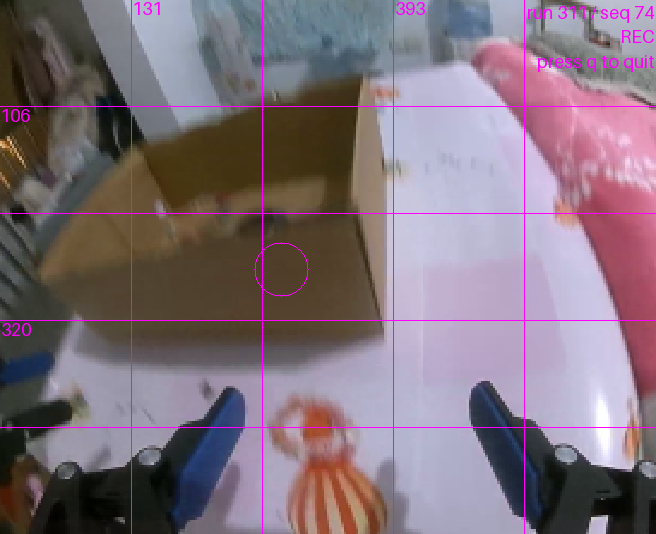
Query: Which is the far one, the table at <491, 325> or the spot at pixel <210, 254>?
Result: the table at <491, 325>
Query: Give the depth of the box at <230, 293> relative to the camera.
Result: roughly 18.3 cm
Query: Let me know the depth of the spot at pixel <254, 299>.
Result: roughly 18.6 cm
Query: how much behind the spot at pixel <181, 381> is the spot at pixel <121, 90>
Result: roughly 111.5 cm
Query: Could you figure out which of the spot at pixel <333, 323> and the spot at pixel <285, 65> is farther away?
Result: the spot at pixel <285, 65>
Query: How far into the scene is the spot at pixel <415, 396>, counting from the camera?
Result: roughly 18.3 cm
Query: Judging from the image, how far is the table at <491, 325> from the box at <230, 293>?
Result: roughly 16.5 cm
